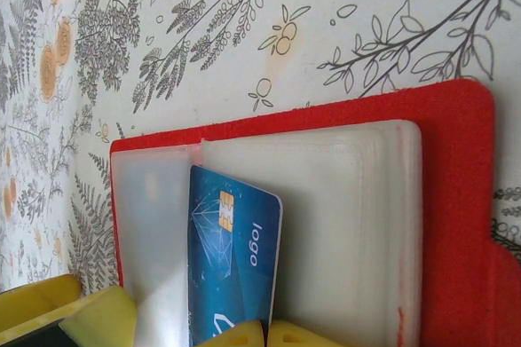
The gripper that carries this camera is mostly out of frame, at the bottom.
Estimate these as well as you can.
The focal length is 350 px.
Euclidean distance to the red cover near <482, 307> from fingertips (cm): 5.2
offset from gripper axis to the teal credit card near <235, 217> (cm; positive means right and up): (-0.8, 2.7)
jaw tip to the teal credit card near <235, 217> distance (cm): 3.5
